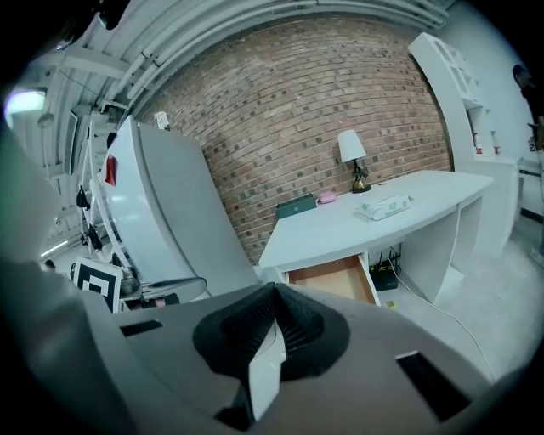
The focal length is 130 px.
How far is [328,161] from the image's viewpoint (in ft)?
2.759

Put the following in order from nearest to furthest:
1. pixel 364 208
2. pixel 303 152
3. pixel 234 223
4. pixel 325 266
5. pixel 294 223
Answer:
pixel 364 208, pixel 325 266, pixel 294 223, pixel 303 152, pixel 234 223

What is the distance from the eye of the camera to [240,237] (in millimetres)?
1118

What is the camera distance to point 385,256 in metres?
0.881

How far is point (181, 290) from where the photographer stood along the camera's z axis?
0.155 meters

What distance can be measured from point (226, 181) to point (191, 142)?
40.0 cm

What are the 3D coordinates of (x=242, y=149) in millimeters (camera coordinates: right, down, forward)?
(-245, -526, 899)

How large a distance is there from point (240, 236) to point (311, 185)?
735 mm

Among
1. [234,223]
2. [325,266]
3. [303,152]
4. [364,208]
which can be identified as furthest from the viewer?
[234,223]

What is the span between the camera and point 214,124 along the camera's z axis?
859 mm

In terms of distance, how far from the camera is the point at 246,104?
0.788 metres

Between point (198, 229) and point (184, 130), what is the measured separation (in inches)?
39.22

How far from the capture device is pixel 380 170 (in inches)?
31.26

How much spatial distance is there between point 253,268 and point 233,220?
49.0 centimetres

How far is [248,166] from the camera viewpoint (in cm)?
93.2

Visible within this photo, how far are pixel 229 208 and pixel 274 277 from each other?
760 mm

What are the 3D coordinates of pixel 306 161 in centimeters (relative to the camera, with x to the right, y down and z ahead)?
(22.8, -41.0, 86.6)

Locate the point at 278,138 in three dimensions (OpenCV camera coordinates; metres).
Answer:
(0.026, -0.585, 0.841)

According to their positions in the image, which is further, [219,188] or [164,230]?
[219,188]

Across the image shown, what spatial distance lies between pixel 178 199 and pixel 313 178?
861mm

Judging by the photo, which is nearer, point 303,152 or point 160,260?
point 160,260

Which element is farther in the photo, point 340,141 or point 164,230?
point 340,141

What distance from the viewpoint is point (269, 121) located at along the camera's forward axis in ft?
2.657
